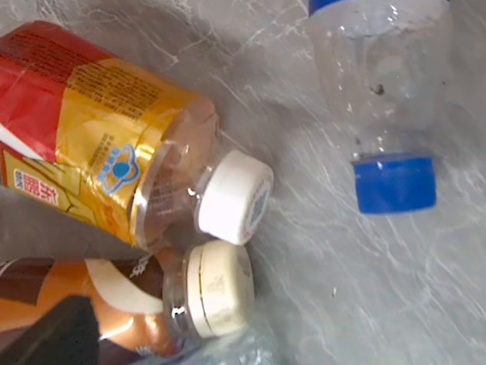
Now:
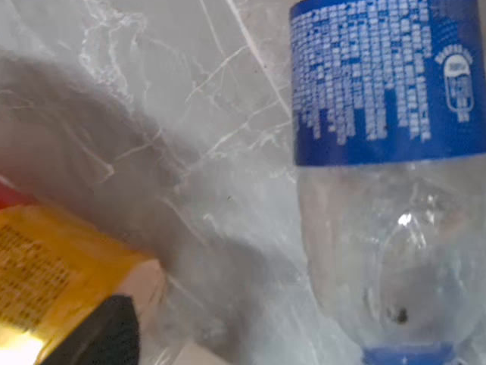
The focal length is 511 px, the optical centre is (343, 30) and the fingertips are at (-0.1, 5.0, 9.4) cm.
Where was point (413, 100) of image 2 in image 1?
out of view
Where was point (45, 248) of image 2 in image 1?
[140, 79]
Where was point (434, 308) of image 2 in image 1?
[402, 95]
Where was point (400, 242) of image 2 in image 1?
[378, 47]
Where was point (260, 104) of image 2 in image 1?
[284, 6]
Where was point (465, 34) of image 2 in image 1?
out of view
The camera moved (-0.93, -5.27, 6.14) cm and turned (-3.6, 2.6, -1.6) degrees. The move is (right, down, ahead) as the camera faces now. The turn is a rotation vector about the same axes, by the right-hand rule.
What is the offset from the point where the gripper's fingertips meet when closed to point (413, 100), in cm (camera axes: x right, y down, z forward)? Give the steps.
Match in image 1: out of view, so can't triangulate
Depth ≈ 12.3 cm
Right of the camera = (x − centre x) × depth ÷ focal length = (413 − 343) × 12.3 ÷ 511 = 1.7 cm
Down from the camera = (y − centre y) × depth ÷ focal length = (100 − 30) × 12.3 ÷ 511 = 1.7 cm
Offset = (right, down, depth) − fingertips = (1.7, 1.7, 12.3) − (-0.1, 5.0, 9.4) = (1.8, -3.3, 2.9) cm
Is that point where the fingertips would close? no
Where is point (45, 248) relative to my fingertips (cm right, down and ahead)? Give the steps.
Match in image 1: (140, 79)
Lens distortion: small
With the camera's turn undone = (140, 79) rotated by (3.6, -2.6, 1.6) degrees = (113, 41)
Disparity in y = 41 − 248 = -207 px
Pixels from centre = 41 − 30 = 11 px
Depth = (focal length × move down − pixels from centre × move ahead) ÷ disparity = (511 × (-5.27) − 11 × 6.14) ÷ (-207) = (-2692.97 − 67.54) ÷ (-207) = -2760.51 ÷ (-207) = 13.3 cm
Right of the camera ≈ -7.8 cm
Down from the camera ≈ 5.3 cm
Offset = (right, down, depth) − fingertips = (-7.8, 5.3, 13.3) − (-0.1, 5.0, 9.4) = (-7.7, 0.3, 3.9) cm
Is that point where the fingertips would close? no
